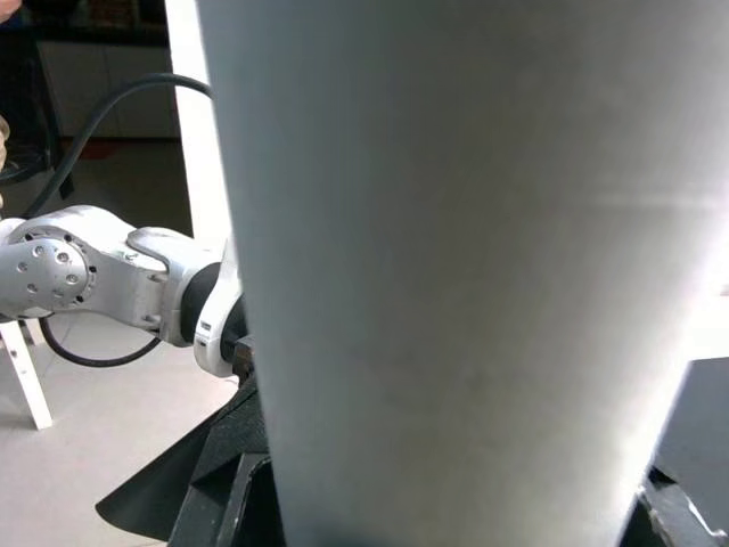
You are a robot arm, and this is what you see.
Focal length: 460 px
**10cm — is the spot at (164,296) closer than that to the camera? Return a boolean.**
False

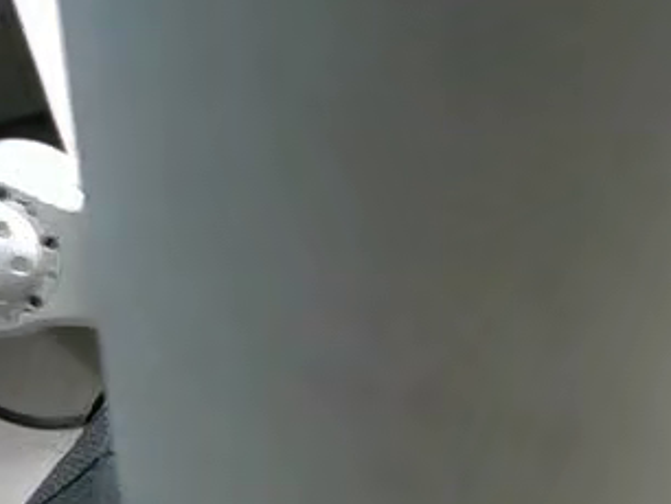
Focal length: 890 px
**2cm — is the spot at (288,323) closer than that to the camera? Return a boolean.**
False

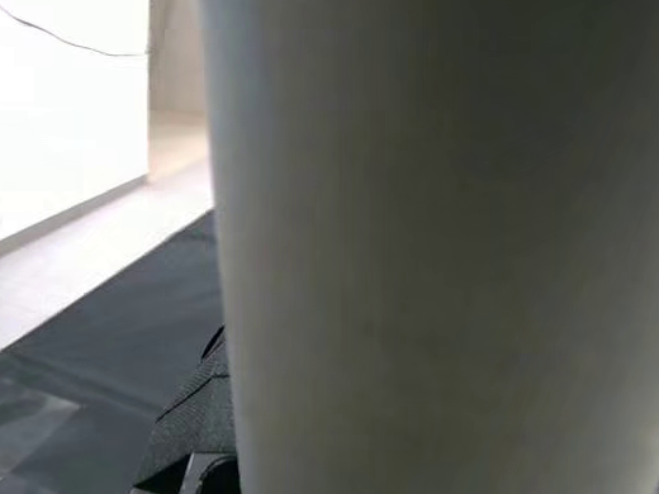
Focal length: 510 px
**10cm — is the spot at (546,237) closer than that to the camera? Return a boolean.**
True

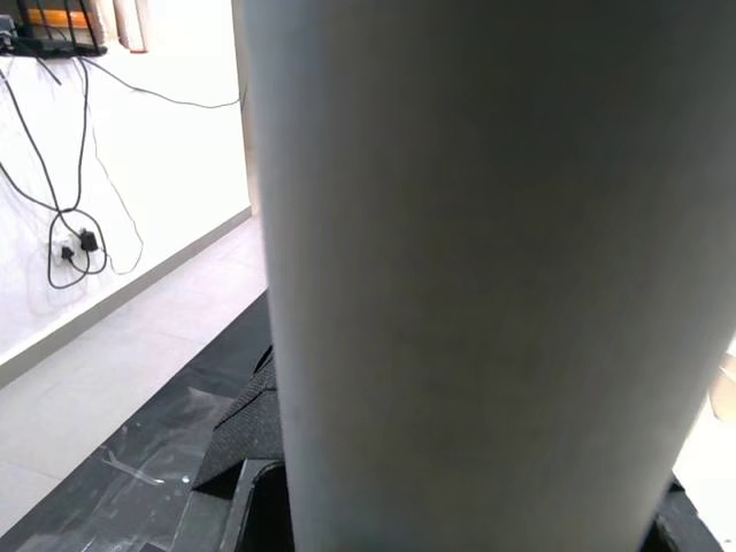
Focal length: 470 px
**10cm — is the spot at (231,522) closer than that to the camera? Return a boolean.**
True

